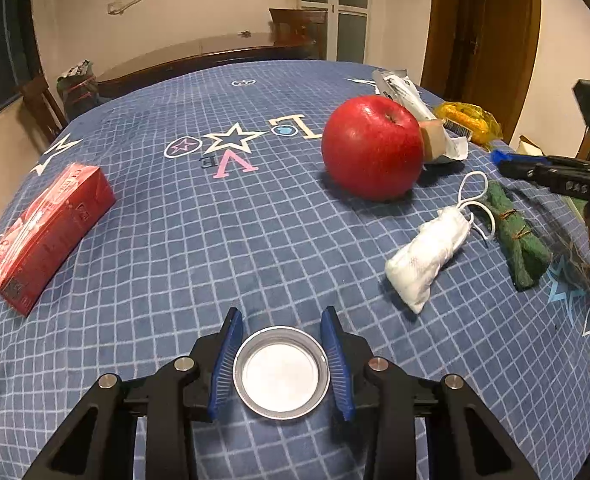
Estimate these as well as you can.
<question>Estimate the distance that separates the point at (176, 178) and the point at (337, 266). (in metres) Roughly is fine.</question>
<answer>0.15 m</answer>
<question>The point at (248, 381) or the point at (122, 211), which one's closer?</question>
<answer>The point at (248, 381)</answer>
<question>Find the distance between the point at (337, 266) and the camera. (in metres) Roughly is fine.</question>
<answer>0.15 m</answer>
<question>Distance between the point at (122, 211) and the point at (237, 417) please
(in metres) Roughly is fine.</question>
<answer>0.18 m</answer>
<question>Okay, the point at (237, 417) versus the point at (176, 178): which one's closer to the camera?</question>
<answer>The point at (237, 417)</answer>
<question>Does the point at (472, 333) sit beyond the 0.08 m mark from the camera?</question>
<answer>Yes</answer>
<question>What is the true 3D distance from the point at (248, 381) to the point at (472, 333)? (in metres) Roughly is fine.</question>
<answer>0.13 m</answer>
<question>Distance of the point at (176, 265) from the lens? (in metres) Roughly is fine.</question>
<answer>0.15 m</answer>
